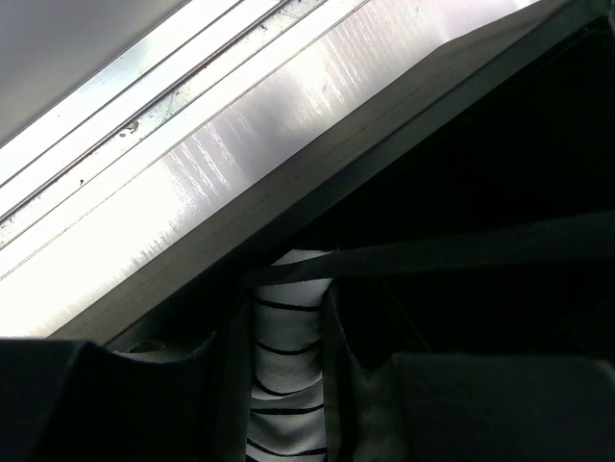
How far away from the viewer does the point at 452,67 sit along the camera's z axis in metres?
0.101

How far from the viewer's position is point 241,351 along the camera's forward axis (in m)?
0.105

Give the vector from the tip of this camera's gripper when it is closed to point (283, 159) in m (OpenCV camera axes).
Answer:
(-0.003, -0.048, 0.004)

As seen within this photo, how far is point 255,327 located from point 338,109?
0.304ft

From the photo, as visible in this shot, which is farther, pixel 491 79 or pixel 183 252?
pixel 183 252

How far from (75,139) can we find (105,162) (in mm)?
15

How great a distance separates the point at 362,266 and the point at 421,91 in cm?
5.3

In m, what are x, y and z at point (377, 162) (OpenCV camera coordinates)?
(0.016, -0.016, 0.083)

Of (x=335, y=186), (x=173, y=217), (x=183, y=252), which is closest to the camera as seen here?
(x=335, y=186)

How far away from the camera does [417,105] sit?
9.0 cm

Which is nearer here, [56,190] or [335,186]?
[335,186]

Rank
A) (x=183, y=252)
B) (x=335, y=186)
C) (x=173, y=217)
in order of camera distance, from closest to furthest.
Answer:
1. (x=335, y=186)
2. (x=183, y=252)
3. (x=173, y=217)

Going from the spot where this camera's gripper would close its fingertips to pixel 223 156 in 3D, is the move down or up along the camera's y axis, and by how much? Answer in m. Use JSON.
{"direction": "up", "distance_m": 0.049}

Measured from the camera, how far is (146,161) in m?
0.161

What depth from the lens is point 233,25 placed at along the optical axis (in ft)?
0.520

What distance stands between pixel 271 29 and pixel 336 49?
1.30 inches

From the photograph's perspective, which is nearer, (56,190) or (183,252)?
(183,252)

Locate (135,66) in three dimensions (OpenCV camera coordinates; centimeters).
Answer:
(-7.2, -7.1, 15.9)

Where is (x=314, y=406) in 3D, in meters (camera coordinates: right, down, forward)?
(0.003, 0.055, 0.120)

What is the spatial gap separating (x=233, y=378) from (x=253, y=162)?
8.7 centimetres

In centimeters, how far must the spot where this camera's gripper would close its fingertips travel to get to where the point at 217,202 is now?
4.3

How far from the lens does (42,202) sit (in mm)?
164

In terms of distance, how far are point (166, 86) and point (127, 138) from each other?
0.093ft

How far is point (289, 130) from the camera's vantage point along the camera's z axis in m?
0.152

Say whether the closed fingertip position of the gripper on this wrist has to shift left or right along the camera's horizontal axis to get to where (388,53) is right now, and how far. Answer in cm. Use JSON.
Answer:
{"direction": "right", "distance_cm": 3.9}

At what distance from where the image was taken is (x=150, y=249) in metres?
0.155

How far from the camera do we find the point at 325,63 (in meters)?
0.148
